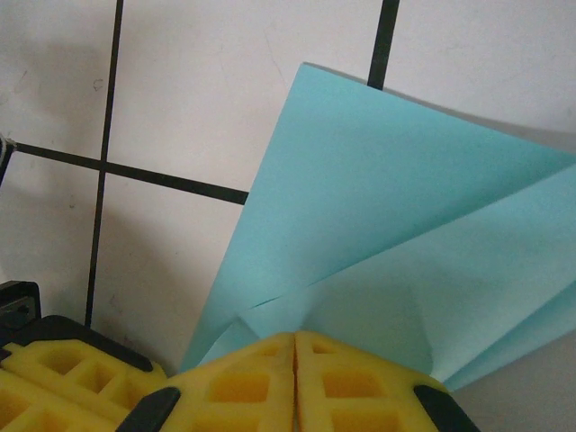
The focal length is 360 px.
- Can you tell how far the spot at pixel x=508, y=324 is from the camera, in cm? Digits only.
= 7.0
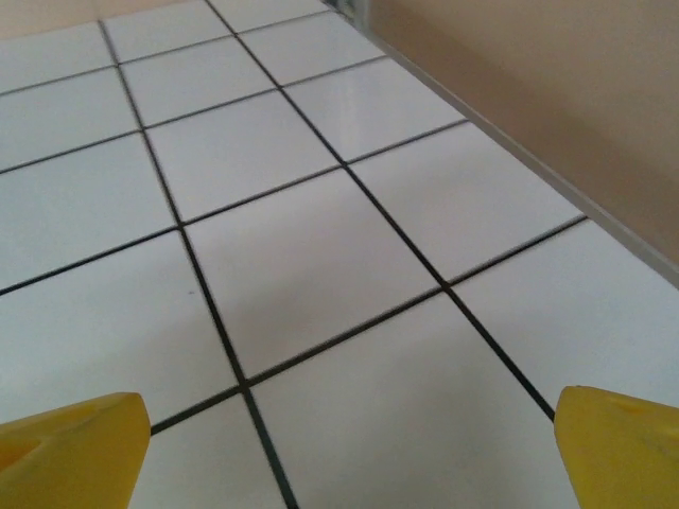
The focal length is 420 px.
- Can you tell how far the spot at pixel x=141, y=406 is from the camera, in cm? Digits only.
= 9.3
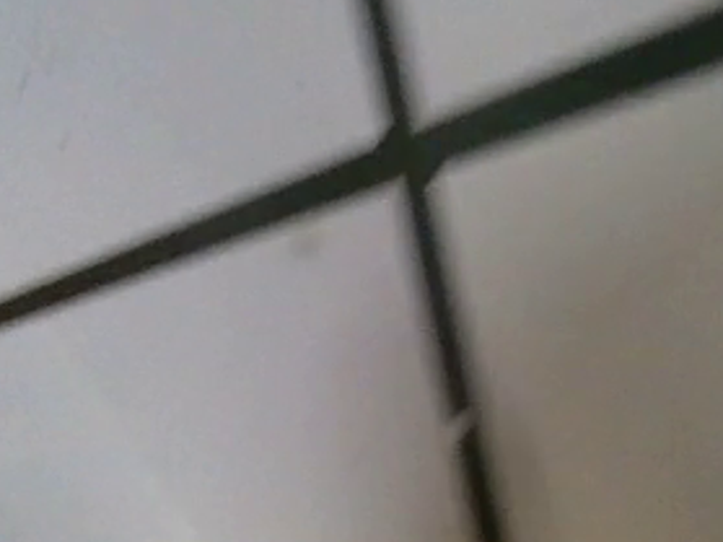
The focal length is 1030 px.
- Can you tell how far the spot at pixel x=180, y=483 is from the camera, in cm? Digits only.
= 11.0
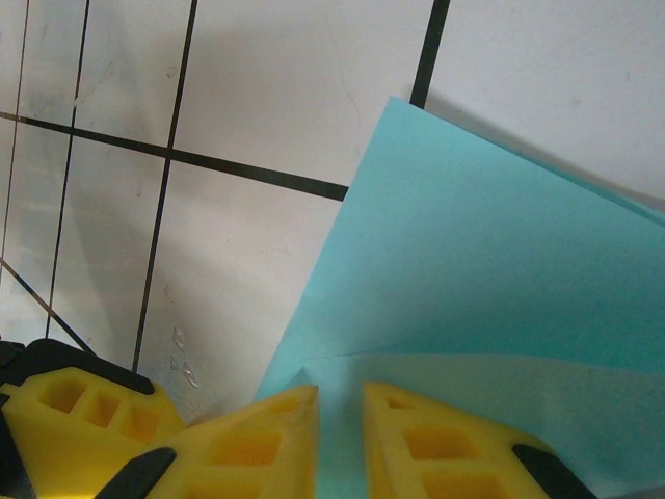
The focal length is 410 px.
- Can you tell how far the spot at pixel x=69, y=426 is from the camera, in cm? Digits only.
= 11.2
